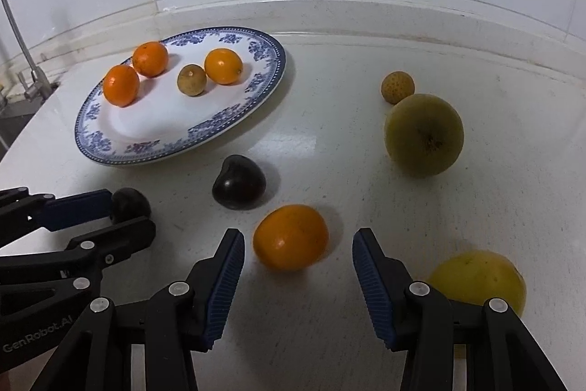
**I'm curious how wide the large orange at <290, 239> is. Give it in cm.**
Roughly 3.4 centimetres.

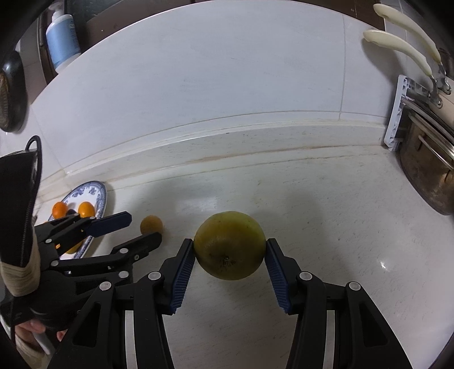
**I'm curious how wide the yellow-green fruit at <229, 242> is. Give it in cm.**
Roughly 4.7 centimetres.

